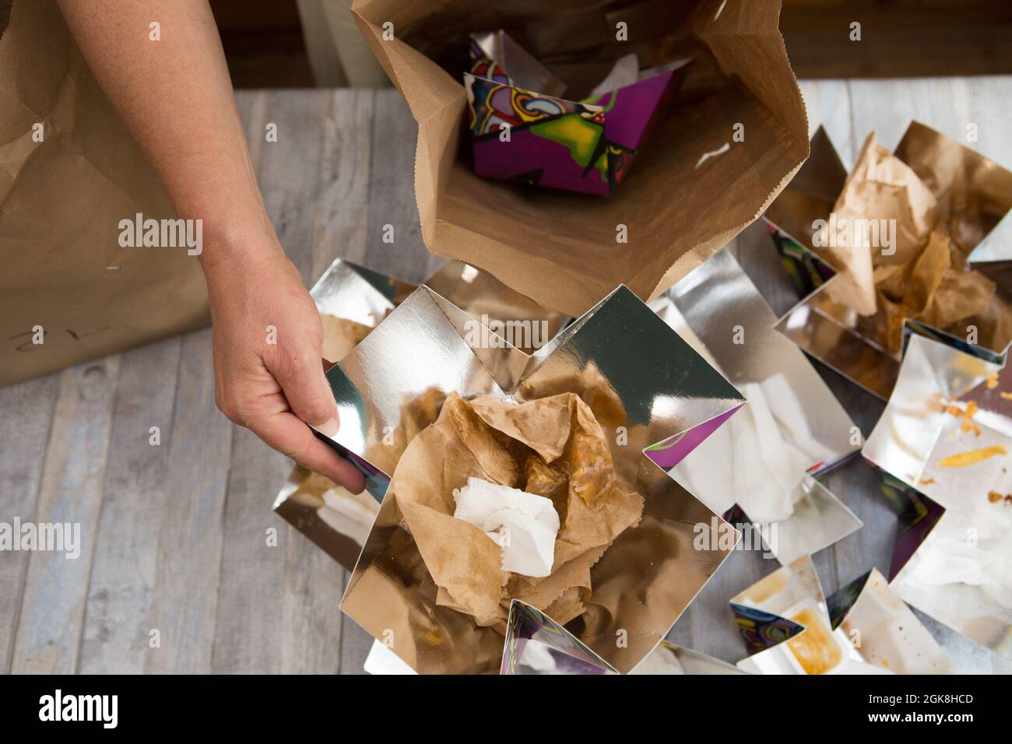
The real-world width of the crumpled brown paper at pixel column 529, row 465 is close to 14.1 cm.
Side to side, the width of the folded foil square at pixel column 628, row 417 is about 26.4 cm.
Judging from the image, the white paper napkin at pixel column 512, row 524 is about 7.1 cm long.
